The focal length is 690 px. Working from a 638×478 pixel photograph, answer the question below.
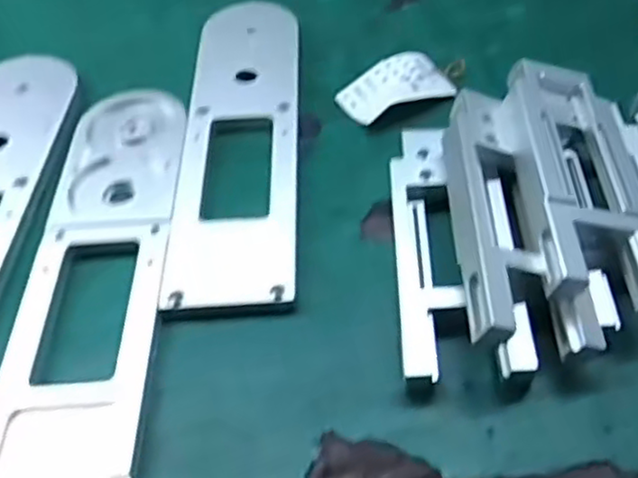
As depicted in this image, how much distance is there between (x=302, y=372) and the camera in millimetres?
400

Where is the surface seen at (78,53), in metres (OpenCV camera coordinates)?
(-0.194, -0.151, 0.581)

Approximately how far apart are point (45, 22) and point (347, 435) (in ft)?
1.481

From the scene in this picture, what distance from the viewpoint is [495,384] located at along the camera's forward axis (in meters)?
0.383

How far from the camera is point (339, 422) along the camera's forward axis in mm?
379

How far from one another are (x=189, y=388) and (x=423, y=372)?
0.431ft

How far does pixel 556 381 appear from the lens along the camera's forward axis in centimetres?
38.6

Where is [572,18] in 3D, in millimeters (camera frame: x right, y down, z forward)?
(214, -186, 556)

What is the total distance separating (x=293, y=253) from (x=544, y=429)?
18.2 cm

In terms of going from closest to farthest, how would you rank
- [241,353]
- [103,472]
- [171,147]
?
1. [103,472]
2. [241,353]
3. [171,147]

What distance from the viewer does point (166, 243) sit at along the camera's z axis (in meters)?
0.450

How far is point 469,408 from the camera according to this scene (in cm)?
37.7

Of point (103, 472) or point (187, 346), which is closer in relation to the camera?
point (103, 472)

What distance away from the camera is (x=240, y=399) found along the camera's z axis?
391 millimetres

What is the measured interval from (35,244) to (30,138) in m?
0.099

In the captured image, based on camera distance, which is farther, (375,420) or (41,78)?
(41,78)

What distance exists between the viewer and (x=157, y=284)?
43.0 cm

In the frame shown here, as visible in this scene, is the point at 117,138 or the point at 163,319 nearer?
the point at 163,319

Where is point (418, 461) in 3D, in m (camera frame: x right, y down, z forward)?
(0.053, 0.118, 0.363)

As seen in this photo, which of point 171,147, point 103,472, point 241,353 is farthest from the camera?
point 171,147

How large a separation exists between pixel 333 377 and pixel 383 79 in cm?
24.7

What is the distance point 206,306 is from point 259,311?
31 millimetres

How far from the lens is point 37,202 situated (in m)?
0.476
